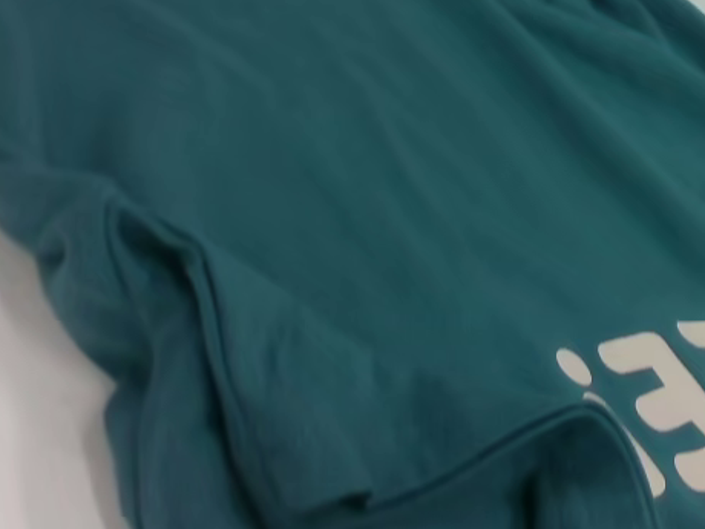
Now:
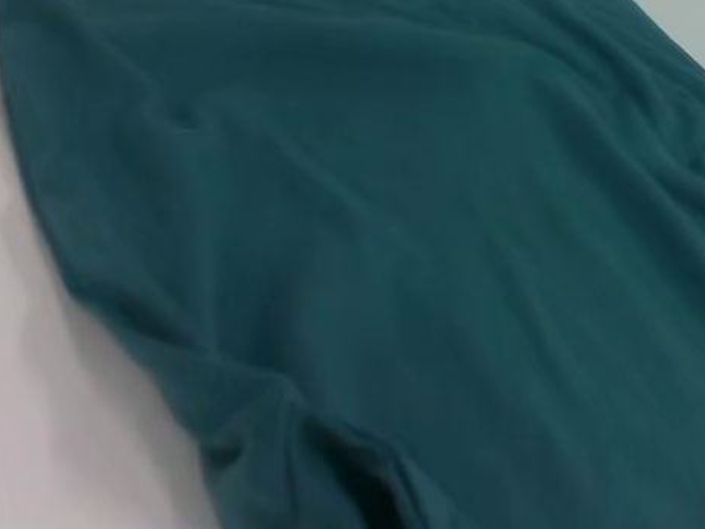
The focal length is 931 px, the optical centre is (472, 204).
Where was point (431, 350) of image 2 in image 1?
[280, 168]
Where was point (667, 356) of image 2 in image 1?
[520, 167]
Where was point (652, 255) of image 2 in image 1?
[504, 79]
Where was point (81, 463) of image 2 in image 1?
out of view
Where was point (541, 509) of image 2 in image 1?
[397, 301]
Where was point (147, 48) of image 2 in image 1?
out of view
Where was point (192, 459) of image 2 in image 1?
[30, 274]
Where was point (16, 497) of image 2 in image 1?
out of view
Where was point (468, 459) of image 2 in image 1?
[321, 262]
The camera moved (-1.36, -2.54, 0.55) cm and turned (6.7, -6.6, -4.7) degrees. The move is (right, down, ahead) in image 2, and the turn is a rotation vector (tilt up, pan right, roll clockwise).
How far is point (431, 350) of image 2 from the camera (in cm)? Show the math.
Same point in image 1: (280, 168)
Lens distortion: small
With the camera's turn undone = (280, 168) rotated by (-6.7, 6.6, 4.7) degrees = (389, 266)
Disparity in y = 266 - 350 = -84 px
Pixels from centre = 266 - 204 = 62 px
Depth = (focal length * move down - pixels from centre * move ahead) / disparity = (931 * (-2.54) - 62 * 0.55) / (-84) = (-2364.74 - 34.1) / (-84) = -2398.84 / (-84) = 28.6 cm
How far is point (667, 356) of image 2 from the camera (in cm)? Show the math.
Same point in image 1: (520, 167)
Lens distortion: small
With the camera's turn undone = (520, 167) rotated by (-6.7, 6.6, 4.7) degrees = (627, 285)
Disparity in y = 285 - 356 = -71 px
Pixels from centre = 285 - 204 = 81 px
Depth = (focal length * move down - pixels from centre * move ahead) / disparity = (931 * (-2.54) - 81 * 0.55) / (-71) = (-2364.74 - 44.55) / (-71) = -2409.29 / (-71) = 33.9 cm
